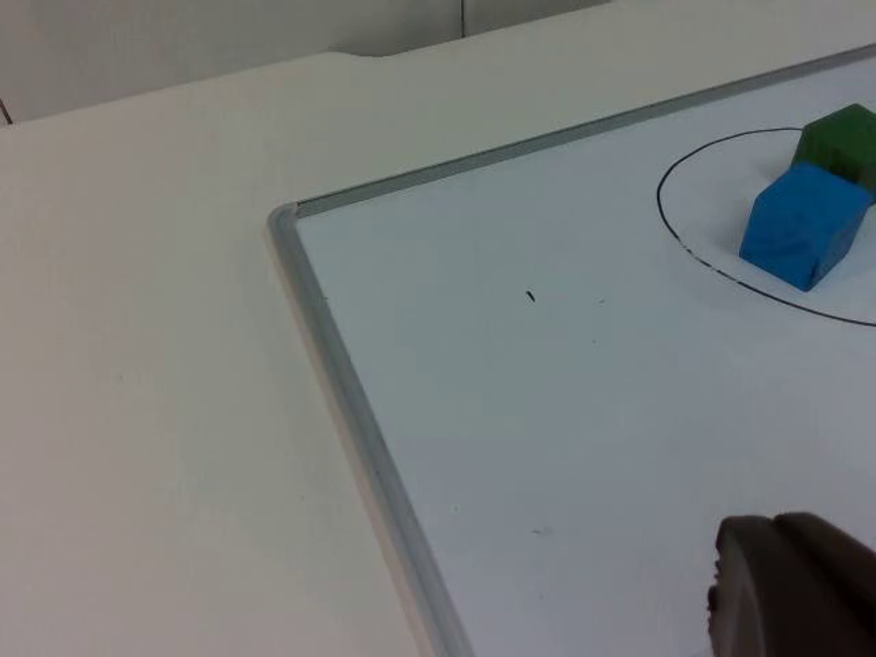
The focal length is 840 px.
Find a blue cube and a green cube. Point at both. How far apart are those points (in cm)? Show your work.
Blue cube: pixel (804, 222), depth ≈ 49.7 cm
Green cube: pixel (838, 143), depth ≈ 53.8 cm
Difference in the image plane ≈ 6.8 cm
Depth difference = 53.8 − 49.7 = 4.1 cm
Straight-line distance = √(difference in the image plane² + depth difference²) = √(6.8² + 4.1²) = 7.9 cm
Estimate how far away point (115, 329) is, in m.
0.522
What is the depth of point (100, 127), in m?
0.669
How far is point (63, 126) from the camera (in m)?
0.672
